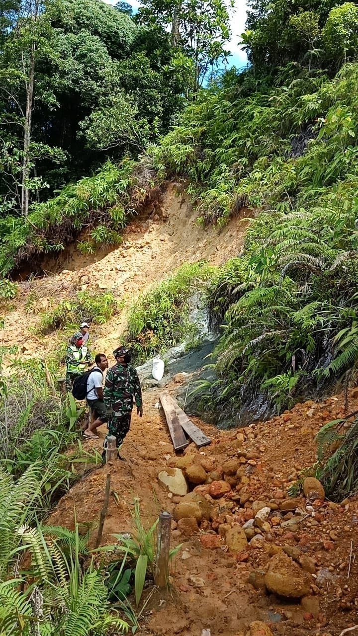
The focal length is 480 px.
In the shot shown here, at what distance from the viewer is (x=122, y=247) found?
13828 millimetres

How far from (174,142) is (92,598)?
12952 millimetres

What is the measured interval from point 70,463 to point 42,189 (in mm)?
13346

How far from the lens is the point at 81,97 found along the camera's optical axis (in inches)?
638

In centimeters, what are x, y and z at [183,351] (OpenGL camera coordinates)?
(9, -62, -894)

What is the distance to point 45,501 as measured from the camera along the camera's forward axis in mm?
5086

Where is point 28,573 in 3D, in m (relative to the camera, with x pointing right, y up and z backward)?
(-1.06, -1.79, -3.36)

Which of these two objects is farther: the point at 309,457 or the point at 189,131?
the point at 189,131

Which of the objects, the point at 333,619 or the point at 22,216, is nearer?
the point at 333,619

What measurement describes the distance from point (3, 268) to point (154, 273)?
16.9 feet

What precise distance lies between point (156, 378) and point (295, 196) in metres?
4.65

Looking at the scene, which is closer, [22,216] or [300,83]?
[300,83]

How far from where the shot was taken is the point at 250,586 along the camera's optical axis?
3.46 metres

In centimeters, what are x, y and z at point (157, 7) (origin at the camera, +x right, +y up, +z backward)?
(-75, 1101, -1702)

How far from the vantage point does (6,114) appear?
15.3m

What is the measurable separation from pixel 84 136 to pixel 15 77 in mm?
2569

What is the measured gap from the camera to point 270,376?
6.00m

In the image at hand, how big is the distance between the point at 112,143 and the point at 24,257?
184 inches

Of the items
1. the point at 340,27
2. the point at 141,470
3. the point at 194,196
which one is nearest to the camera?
the point at 141,470

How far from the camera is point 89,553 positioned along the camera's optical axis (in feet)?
12.2

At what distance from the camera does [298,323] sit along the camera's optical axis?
19.3 feet

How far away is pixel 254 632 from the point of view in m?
2.90

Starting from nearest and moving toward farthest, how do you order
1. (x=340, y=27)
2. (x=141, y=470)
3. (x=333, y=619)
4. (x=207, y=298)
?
1. (x=333, y=619)
2. (x=141, y=470)
3. (x=207, y=298)
4. (x=340, y=27)
